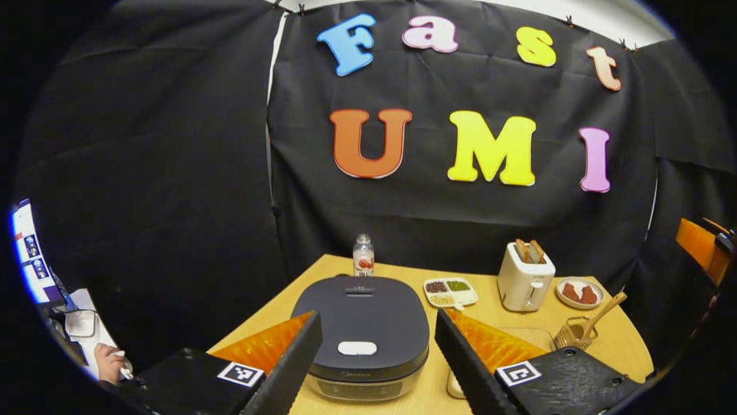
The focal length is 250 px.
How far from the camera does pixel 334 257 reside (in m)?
0.899

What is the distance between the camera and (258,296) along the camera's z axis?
38.63 inches

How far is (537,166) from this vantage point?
29.33 inches

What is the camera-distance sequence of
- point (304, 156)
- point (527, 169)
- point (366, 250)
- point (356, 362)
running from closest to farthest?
point (356, 362)
point (366, 250)
point (527, 169)
point (304, 156)

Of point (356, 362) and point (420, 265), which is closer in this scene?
point (356, 362)

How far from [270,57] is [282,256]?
1.050 metres

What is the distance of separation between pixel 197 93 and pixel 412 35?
0.845m

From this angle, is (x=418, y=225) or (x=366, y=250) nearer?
(x=366, y=250)

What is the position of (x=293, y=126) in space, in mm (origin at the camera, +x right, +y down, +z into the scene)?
(-312, -375, 923)

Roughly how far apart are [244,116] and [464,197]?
3.028 ft

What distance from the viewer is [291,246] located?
41.35 inches

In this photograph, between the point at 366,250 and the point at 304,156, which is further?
the point at 304,156

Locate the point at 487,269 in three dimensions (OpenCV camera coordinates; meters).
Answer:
(0.458, 0.272, 0.834)

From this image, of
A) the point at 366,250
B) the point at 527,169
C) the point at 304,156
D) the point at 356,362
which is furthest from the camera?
the point at 304,156

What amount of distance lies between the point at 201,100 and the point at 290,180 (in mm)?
530

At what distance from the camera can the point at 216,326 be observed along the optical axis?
30.25 inches

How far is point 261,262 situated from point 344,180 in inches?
22.00

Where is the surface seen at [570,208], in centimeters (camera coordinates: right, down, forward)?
(76.8, 0.4, 69.7)

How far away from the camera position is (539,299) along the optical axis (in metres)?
0.475

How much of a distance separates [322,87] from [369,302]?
90.7 cm

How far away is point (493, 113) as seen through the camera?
0.744 meters

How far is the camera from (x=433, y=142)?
0.823 metres

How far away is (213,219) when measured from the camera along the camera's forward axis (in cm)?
78.0
